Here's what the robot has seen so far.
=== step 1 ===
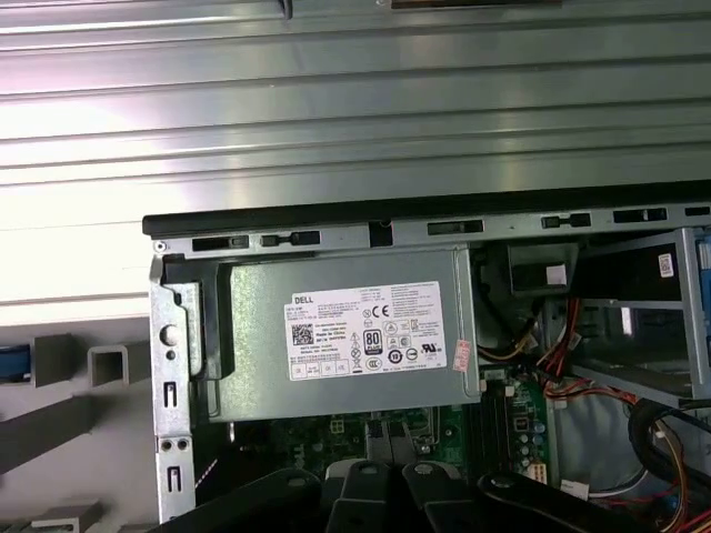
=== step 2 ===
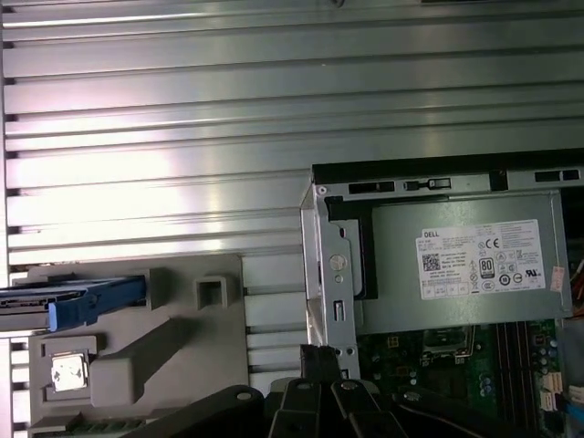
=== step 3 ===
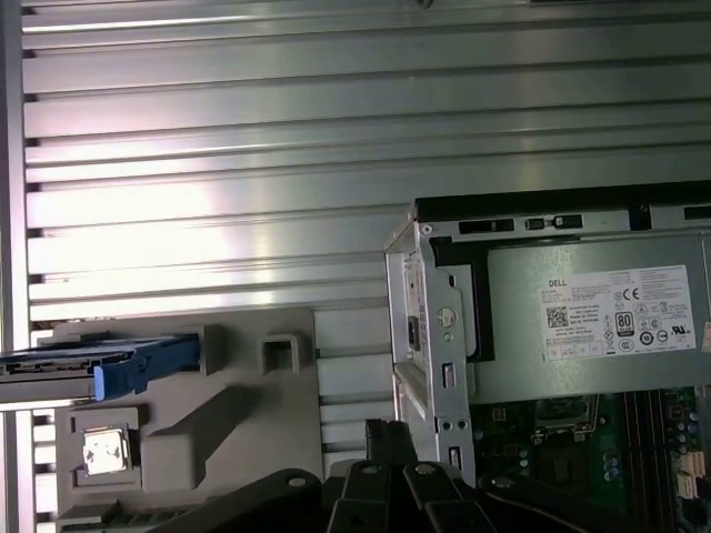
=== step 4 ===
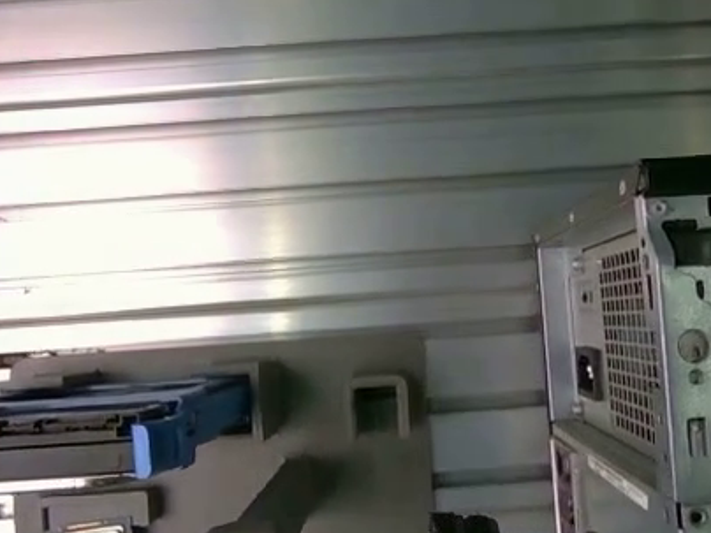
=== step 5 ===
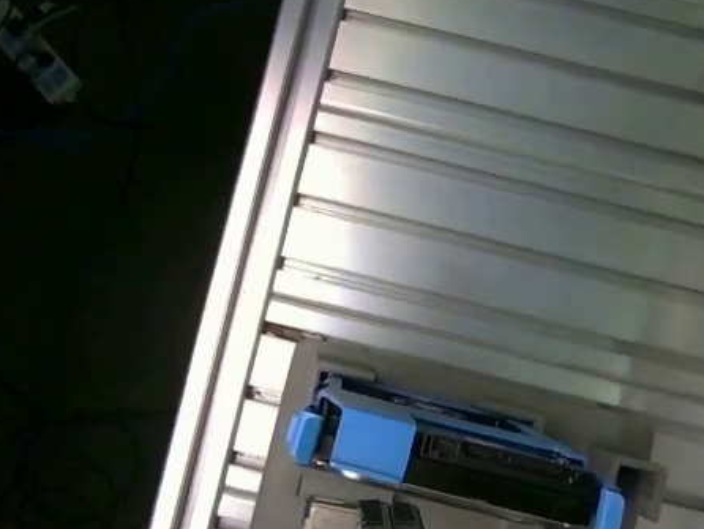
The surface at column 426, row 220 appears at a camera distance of 38.1 centimetres.
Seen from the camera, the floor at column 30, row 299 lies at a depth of 119.8 centimetres.
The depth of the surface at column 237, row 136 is 123.9 centimetres.
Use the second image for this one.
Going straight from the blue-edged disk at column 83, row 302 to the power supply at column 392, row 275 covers 19.5 centimetres.
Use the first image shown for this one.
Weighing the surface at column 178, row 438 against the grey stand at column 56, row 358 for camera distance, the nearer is the surface at column 178, row 438.
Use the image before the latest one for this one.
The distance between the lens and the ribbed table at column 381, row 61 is 38.6 centimetres.
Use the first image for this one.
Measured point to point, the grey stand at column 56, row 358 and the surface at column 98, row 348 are 4.9 centimetres apart.
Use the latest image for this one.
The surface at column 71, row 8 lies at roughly 124.9 centimetres from the camera.
